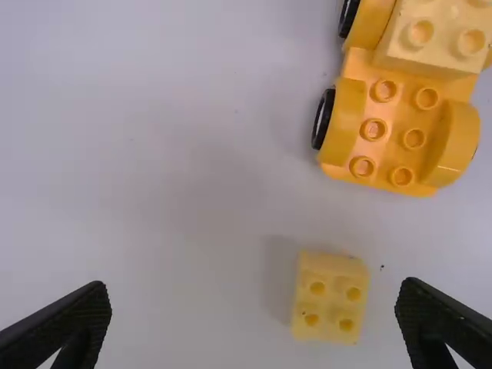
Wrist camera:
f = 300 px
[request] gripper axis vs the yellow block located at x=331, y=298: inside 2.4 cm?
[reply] Nope
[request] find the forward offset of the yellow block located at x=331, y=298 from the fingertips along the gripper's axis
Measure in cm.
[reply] 3.2 cm
